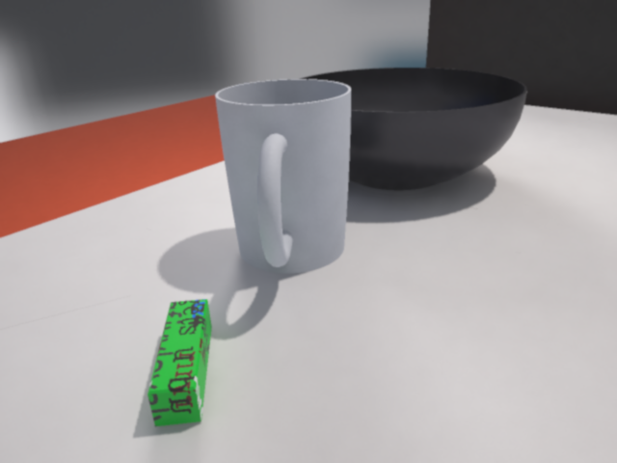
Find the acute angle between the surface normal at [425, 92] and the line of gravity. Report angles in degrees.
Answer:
approx. 77°
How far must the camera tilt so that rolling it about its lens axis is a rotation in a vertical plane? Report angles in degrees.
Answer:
approx. 26°
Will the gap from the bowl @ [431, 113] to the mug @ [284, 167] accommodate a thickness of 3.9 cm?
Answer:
no
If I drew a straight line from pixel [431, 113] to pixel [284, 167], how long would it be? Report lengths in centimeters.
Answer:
approx. 11.2 cm
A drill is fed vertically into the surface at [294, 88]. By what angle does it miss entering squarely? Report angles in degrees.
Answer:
approx. 89°
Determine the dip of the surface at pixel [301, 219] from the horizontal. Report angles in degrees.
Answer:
approx. 87°
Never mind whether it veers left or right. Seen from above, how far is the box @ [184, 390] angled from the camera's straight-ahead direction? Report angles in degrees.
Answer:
approx. 5°
